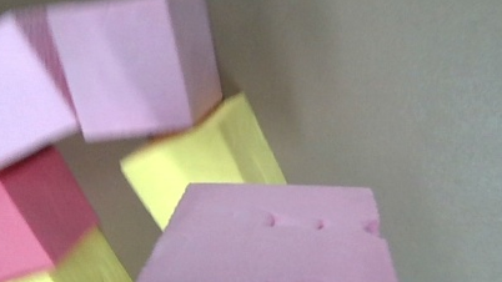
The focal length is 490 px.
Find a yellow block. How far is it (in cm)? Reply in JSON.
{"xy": [224, 150], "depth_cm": 24.0}
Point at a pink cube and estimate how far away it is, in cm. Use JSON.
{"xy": [135, 53], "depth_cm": 22.5}
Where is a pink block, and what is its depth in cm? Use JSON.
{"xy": [19, 222], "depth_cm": 27.2}
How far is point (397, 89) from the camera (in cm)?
27.7
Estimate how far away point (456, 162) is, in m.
0.291
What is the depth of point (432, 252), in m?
0.317
